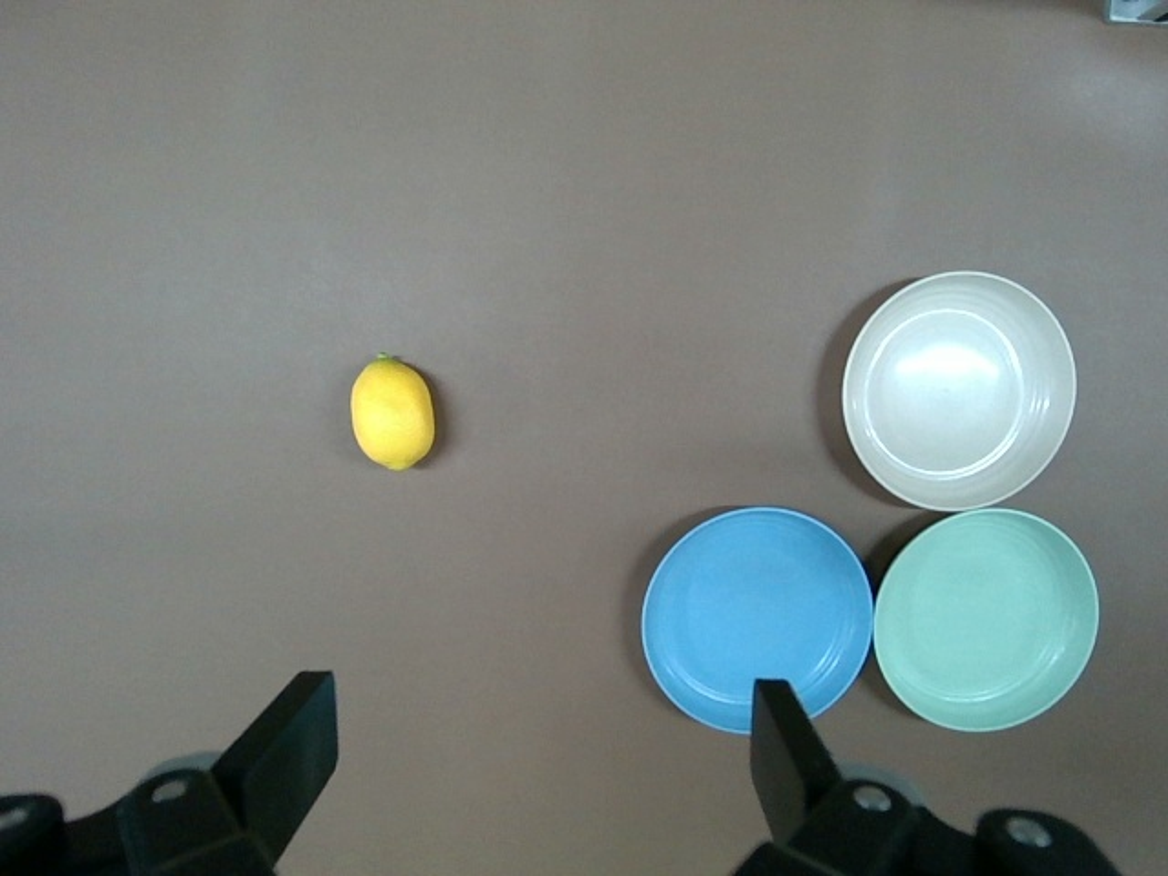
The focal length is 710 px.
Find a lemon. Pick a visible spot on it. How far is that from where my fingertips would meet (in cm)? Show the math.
Where the fingertips would meet: at (545, 713), depth ≈ 16.4 cm
Lemon: at (391, 402), depth ≈ 52.5 cm
Forward = object depth - fingertip depth = 52.5 - 16.4 = 36.1 cm
Right of the fingertips ≈ -13.7 cm
Down from the fingertips ≈ -9.4 cm
Straight-line distance = sqrt(forward^2 + right^2 + down^2) = sqrt(36.1^2 + (-13.7)^2 + (-9.4)^2) = 39.7 cm
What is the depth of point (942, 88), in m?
0.579
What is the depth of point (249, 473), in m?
0.591
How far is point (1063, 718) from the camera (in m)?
0.637
